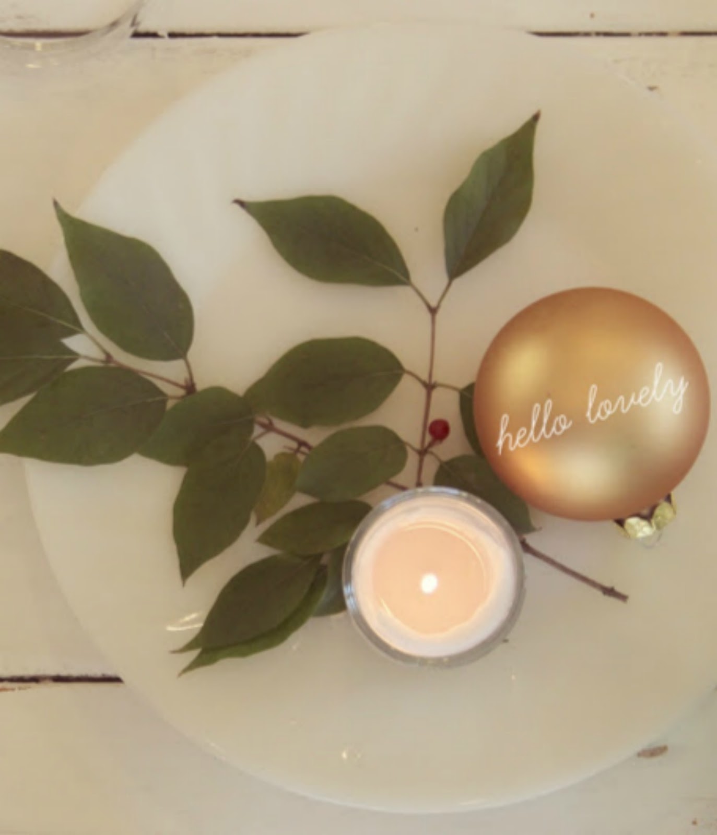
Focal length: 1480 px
The estimate for the length of the dark green pointed leaf at 330,241 is 6.0 cm.
Along its longest axis, the ornament gold metal cap measures 1.8 cm.
In reality, the gold ornament ball is 6.6 cm wide.
The width across the dark green pointed leaf at 330,241 works out to 2.6 cm.
Straight-line distance, the dark green pointed leaf at 330,241 to the thin brown stem at 428,399: 5.9 cm.
The physical width of the glass votive holder at 434,577 comes out to 5.5 cm.
The glass rim at 457,655 is approximately 5.5 cm in width.
